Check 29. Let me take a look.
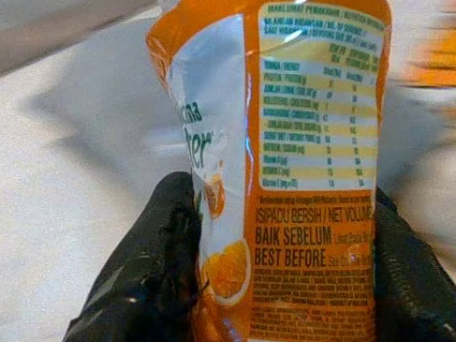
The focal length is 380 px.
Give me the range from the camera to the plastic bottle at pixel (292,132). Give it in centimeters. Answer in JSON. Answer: {"estimate_cm": 6.1}
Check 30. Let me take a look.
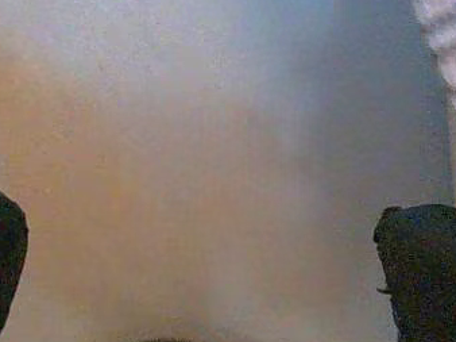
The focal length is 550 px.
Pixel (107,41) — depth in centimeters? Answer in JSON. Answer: {"estimate_cm": 37.4}
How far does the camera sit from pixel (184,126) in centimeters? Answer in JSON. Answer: {"estimate_cm": 43.6}
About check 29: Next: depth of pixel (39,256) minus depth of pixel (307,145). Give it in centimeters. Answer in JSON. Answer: {"estimate_cm": 30.5}
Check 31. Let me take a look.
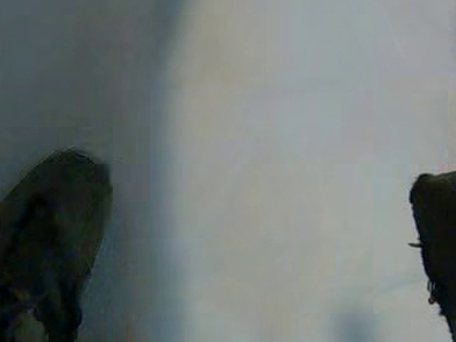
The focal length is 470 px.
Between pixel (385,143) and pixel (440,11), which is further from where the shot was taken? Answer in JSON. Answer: {"estimate": "pixel (440,11)"}
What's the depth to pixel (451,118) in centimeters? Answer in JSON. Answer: {"estimate_cm": 26.7}
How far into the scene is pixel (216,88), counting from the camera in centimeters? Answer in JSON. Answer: {"estimate_cm": 26.0}
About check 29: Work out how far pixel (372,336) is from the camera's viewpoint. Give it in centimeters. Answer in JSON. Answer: {"estimate_cm": 6.3}
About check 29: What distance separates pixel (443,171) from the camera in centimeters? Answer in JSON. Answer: {"estimate_cm": 25.9}
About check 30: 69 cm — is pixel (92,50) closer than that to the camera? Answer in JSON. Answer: {"estimate": true}
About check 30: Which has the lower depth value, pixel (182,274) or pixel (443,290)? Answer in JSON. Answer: {"estimate": "pixel (443,290)"}
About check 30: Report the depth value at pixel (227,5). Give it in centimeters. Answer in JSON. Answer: {"estimate_cm": 34.8}
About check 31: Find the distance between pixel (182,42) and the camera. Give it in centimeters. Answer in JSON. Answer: {"estimate_cm": 27.1}
